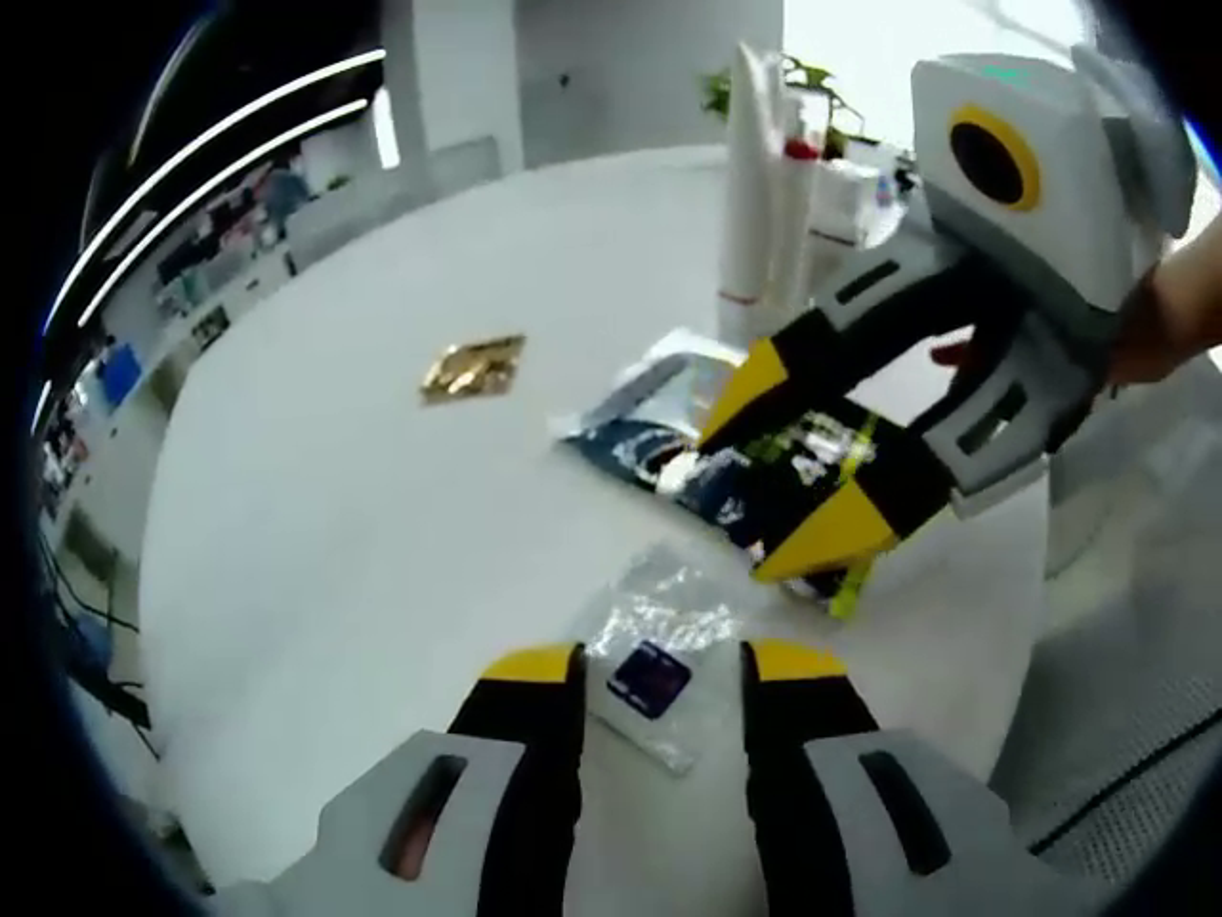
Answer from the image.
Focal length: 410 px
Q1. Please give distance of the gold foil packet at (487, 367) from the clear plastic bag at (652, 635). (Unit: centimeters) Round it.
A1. 19cm

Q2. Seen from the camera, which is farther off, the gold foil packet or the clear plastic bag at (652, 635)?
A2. The gold foil packet

